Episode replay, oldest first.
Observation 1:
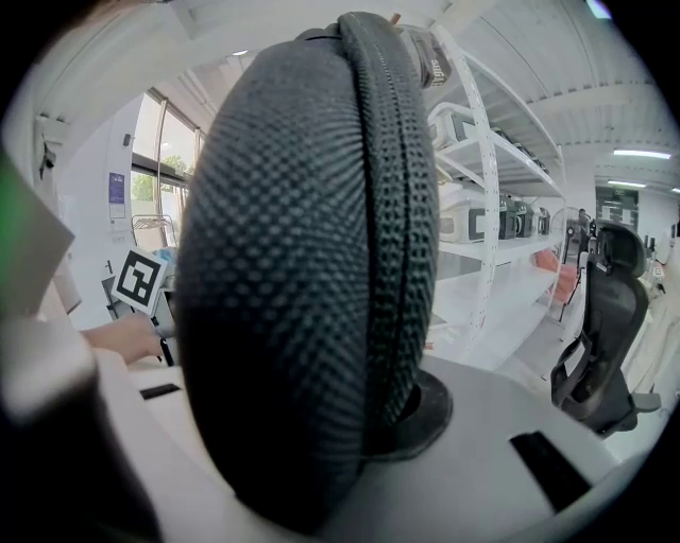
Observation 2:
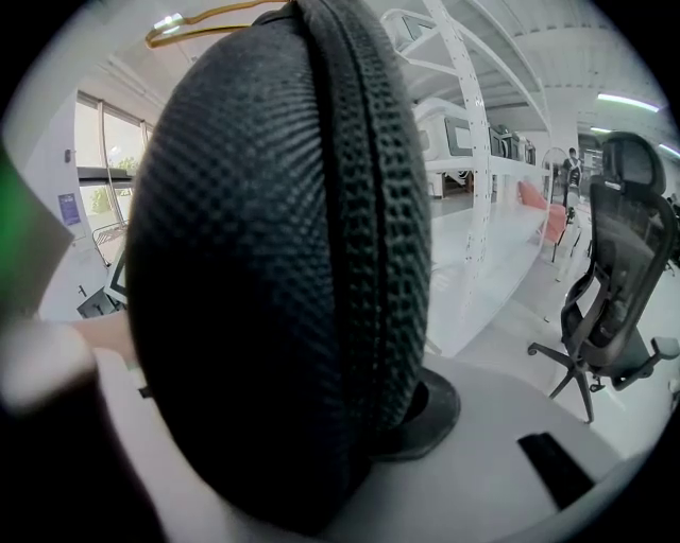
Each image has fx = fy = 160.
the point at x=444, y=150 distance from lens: 41.9 cm
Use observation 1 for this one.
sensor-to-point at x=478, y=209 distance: 58.0 cm
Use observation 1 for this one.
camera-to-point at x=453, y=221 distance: 62.1 cm
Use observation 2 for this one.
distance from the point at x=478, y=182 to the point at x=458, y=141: 28.2 cm
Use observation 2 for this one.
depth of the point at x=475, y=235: 36.9 cm
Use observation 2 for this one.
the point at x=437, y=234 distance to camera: 84.5 cm
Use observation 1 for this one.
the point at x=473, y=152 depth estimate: 47.9 cm
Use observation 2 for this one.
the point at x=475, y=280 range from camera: 43.3 cm
